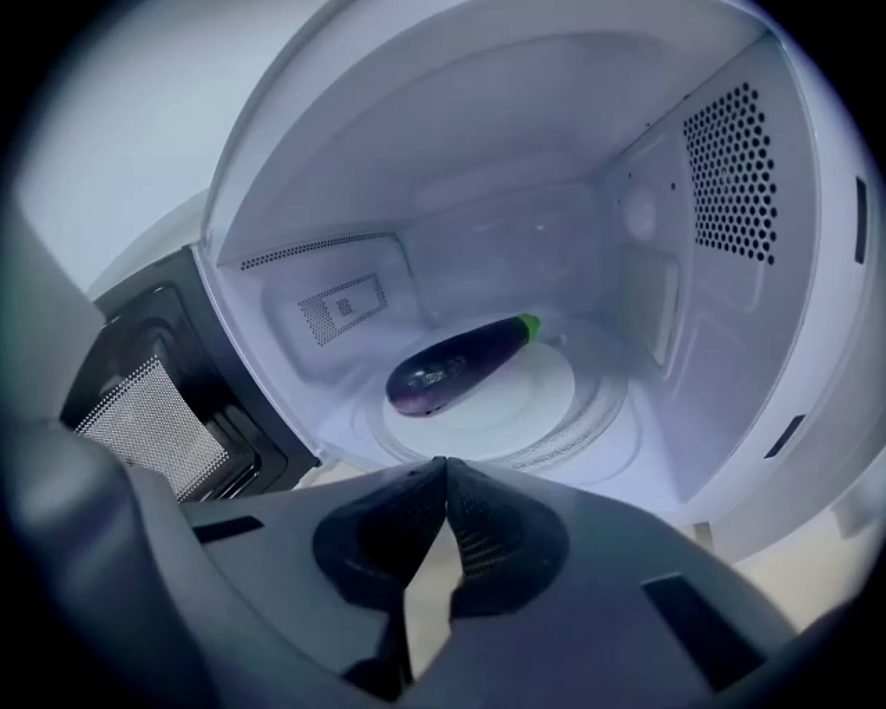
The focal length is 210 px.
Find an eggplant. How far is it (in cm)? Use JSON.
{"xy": [425, 382], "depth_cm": 15.1}
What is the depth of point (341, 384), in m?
0.230
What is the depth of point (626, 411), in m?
0.130
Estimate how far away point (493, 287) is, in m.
0.303
